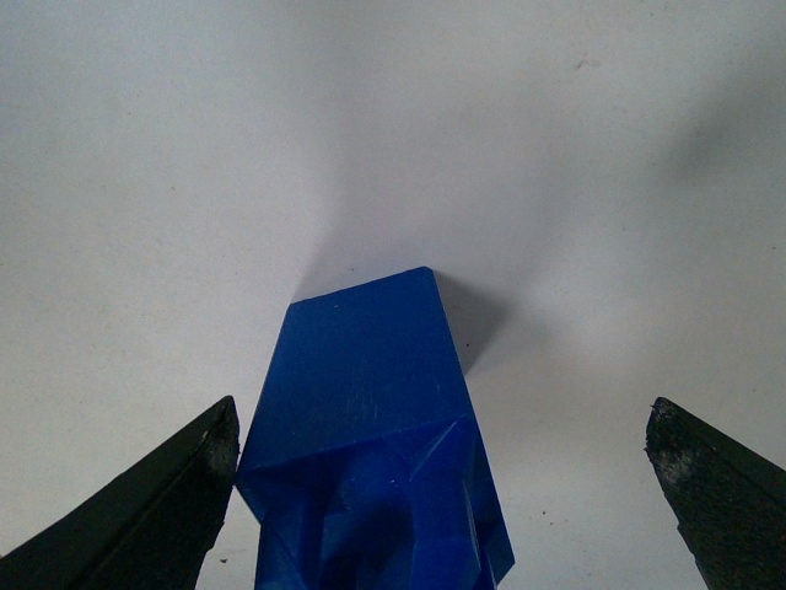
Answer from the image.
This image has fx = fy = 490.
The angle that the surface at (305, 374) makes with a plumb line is 0 deg.
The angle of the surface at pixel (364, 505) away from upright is 80 deg.
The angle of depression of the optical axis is 64 deg.
